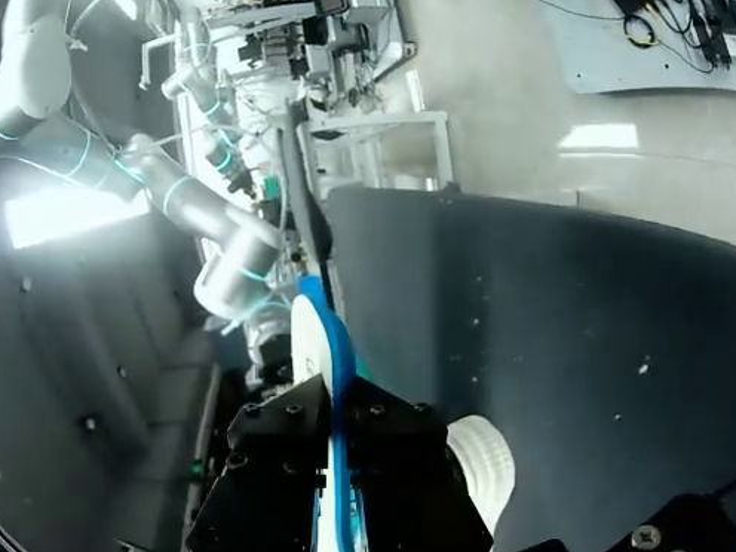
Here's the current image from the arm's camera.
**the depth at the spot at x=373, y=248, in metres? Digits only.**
0.42

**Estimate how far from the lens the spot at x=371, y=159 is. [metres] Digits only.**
2.28

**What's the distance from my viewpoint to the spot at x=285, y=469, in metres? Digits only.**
0.07

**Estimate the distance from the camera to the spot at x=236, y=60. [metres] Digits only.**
2.72

